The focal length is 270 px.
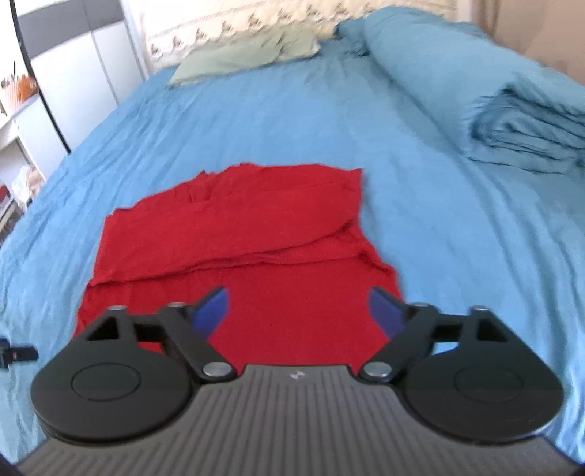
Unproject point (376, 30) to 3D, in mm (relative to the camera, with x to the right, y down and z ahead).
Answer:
(261, -683, 700)

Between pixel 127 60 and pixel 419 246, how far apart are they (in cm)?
162.2

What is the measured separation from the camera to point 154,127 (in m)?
0.736

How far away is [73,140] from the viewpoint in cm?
82.3

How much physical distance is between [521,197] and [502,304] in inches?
8.03

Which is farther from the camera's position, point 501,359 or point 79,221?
point 79,221

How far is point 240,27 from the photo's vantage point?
1.070 metres

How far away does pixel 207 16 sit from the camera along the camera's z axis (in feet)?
3.301

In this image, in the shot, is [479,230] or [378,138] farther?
[378,138]

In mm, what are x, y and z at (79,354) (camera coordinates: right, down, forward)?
(-59, 32, 50)

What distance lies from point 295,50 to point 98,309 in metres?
1.069

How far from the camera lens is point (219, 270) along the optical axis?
0.329 m

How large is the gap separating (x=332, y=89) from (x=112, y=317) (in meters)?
0.749

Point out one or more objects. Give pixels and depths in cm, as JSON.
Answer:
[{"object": "garment", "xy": [249, 234], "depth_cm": 35.7}, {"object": "green pillow", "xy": [234, 59], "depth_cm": 92.9}, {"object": "rolled blue duvet", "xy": [494, 99], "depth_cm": 29.5}]

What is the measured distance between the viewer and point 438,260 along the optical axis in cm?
29.5

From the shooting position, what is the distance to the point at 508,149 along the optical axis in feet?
1.157

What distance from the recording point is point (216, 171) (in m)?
0.489

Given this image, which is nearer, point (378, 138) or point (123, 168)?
point (378, 138)
